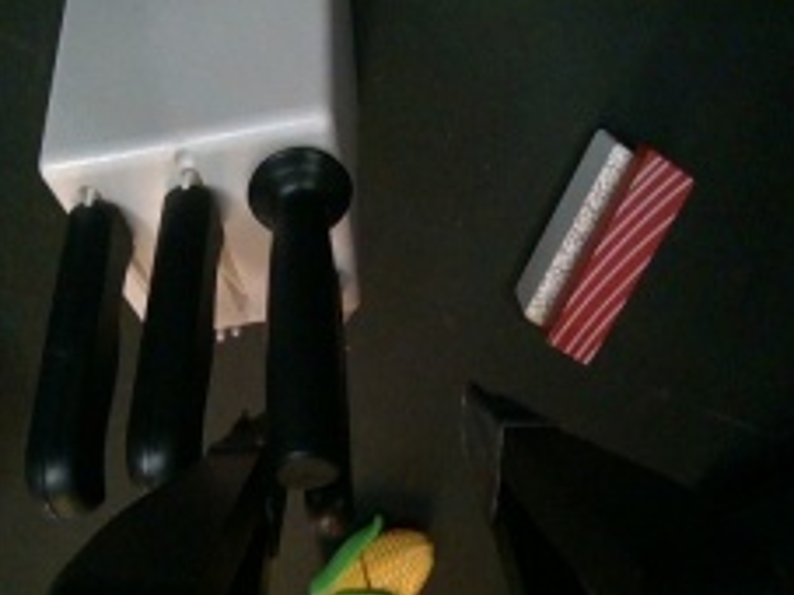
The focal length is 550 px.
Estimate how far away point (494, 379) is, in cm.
30.1
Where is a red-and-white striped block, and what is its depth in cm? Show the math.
Position in the image: (659, 190)
Opposite edges: (596, 246), (646, 270)
Size in the image = sqrt((646 - 596)**2 + (270 - 246)**2) = 55 px
Physical size ~ 2.5 cm
Distance from the camera = focal length * physical size / size in the image = 550 * 2.5 / 55 = 25.0 cm
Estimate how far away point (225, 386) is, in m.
0.306
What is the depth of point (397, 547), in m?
0.323
